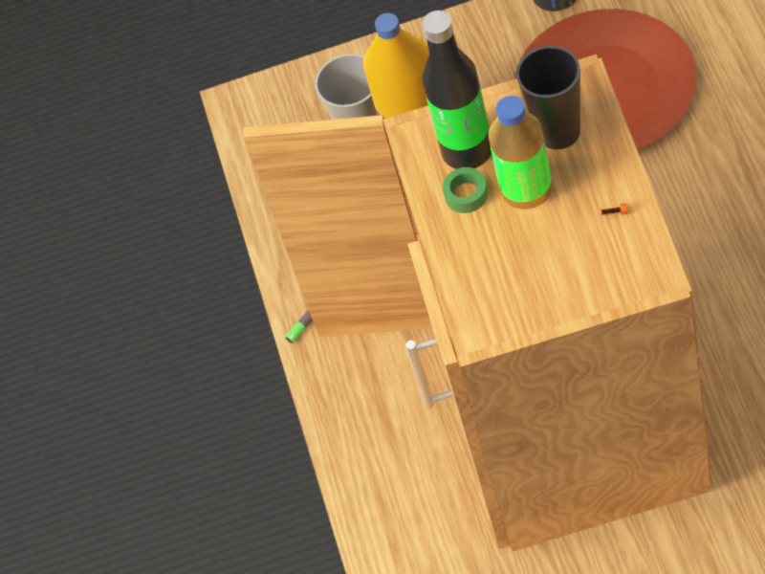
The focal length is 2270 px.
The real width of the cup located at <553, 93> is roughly 0.06 meters.
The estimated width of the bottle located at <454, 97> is 0.06 meters.
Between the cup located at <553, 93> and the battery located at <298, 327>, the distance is 0.63 meters.
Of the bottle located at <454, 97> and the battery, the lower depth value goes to the bottle.
